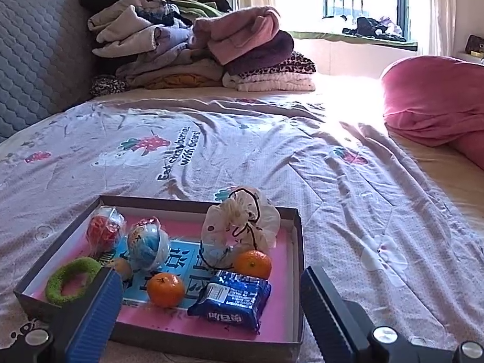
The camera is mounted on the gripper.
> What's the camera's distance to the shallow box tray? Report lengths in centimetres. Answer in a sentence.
The camera is 26 cm from the shallow box tray.
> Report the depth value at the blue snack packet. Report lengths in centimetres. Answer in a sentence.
The camera is 30 cm from the blue snack packet.
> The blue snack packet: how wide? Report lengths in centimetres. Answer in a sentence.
It's about 6 cm across.
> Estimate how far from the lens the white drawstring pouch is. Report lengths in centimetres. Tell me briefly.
Around 38 cm.
